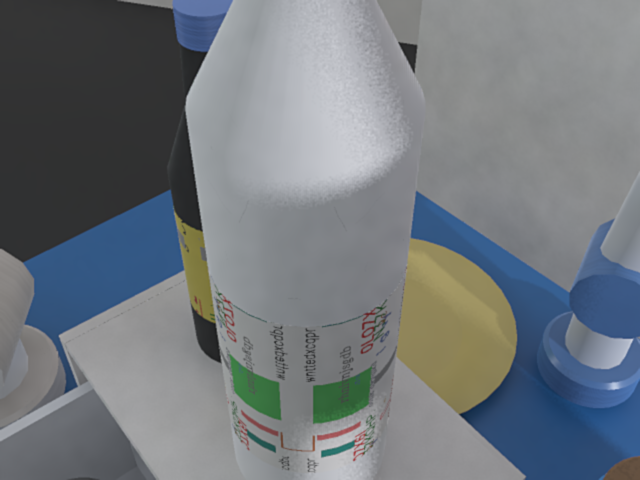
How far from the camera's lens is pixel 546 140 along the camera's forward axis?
0.947 metres

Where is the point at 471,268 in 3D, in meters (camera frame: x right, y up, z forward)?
(0.152, -0.029, 0.746)

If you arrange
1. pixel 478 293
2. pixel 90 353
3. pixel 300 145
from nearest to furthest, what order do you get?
pixel 300 145 → pixel 90 353 → pixel 478 293

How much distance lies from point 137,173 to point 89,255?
164.9 centimetres

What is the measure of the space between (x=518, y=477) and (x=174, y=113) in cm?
236.0

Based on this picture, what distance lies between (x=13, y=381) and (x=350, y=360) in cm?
39.9

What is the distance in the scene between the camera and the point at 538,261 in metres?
1.060

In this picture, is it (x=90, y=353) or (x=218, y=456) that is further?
(x=90, y=353)

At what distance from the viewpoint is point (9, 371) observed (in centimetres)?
60.1

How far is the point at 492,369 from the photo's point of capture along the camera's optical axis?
2.158 ft

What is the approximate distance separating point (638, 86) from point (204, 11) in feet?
2.079

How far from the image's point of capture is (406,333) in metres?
0.698

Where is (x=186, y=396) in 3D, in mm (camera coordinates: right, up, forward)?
(-82, -96, 455)

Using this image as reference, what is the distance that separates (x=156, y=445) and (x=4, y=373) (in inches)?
7.58

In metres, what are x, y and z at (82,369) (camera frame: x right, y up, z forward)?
(-0.151, -0.082, 0.472)

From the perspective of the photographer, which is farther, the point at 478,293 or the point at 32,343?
the point at 478,293

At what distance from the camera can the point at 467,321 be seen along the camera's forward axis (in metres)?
0.706

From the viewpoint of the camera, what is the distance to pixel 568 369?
0.631 meters

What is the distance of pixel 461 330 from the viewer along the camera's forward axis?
70.1 centimetres

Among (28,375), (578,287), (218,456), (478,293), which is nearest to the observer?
(218,456)

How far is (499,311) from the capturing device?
70.6 cm

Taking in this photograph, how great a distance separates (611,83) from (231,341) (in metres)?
0.667

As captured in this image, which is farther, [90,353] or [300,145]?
[90,353]
